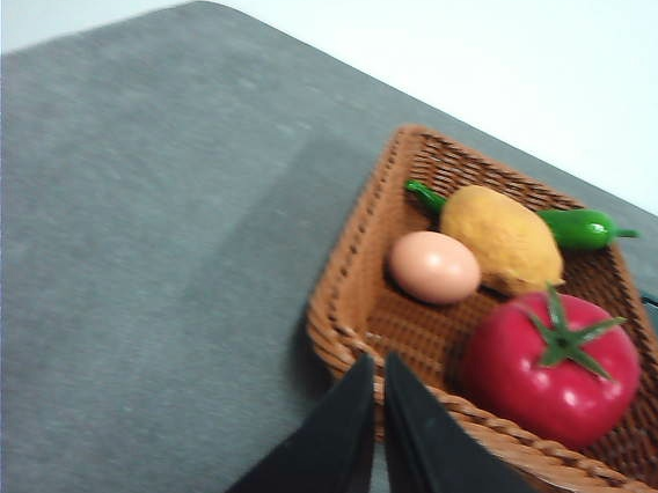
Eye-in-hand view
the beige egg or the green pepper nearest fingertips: the beige egg
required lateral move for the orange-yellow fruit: right
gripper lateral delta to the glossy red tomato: 7.5 cm right
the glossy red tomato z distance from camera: 23.4 cm
